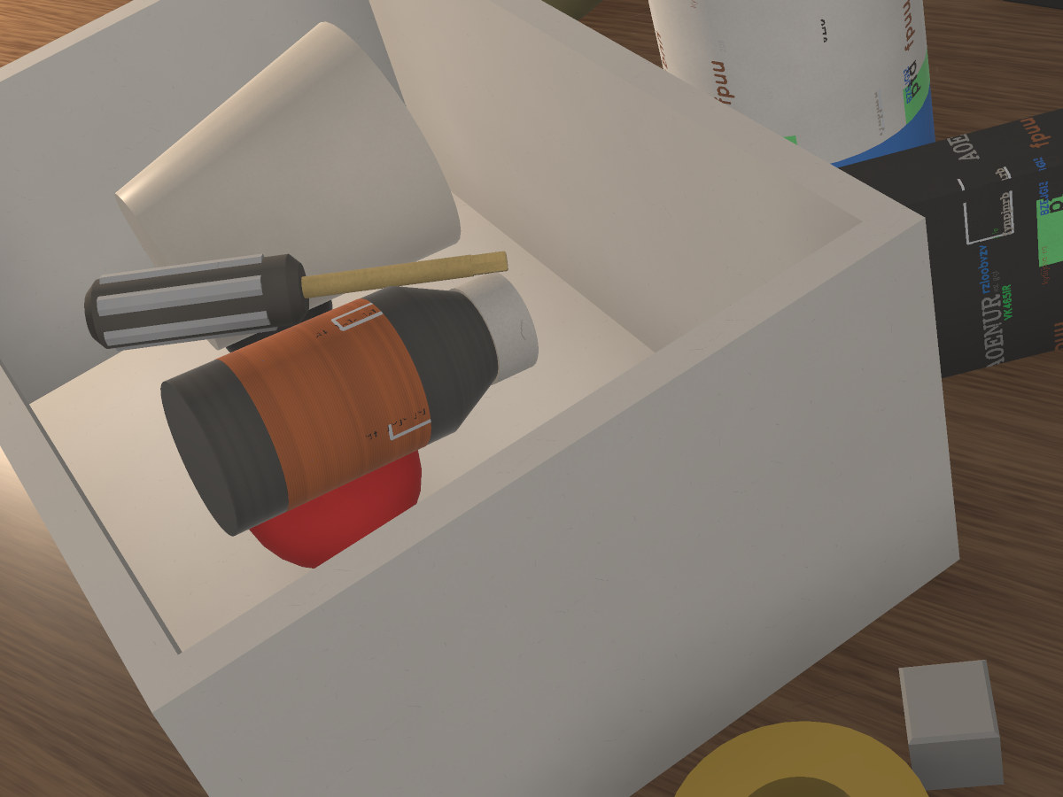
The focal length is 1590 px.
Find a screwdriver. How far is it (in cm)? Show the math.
Pixel: (240, 296)
Endpoints: (85, 316), (506, 260)
Span in the image = sqrt((506 - 85)**2 + (316 - 260)**2) = 425 px
Real span ~ 12.0 cm
Distance = focal length * real span / span in the image = 1590 * 12.0 / 425 = 44.9 cm
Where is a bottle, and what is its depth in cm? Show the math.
Pixel: (342, 394)
Endpoints: (184, 465), (525, 306)
Span in the image = sqrt((525 - 184)**2 + (465 - 306)**2) = 376 px
Real span ~ 10.4 cm
Distance = focal length * real span / span in the image = 1590 * 10.4 / 376 = 44.0 cm
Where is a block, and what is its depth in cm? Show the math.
Pixel: (951, 725)
Endpoints: (907, 731), (996, 720)
Span in the image = sqrt((996 - 907)**2 + (731 - 720)**2) = 90 px
Real span ~ 2.1 cm
Distance = focal length * real span / span in the image = 1590 * 2.1 / 90 = 37.1 cm
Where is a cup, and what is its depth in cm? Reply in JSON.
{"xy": [298, 173], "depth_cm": 48.4}
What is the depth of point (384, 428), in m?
0.422
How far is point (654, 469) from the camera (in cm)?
35.4
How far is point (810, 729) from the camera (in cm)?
39.0
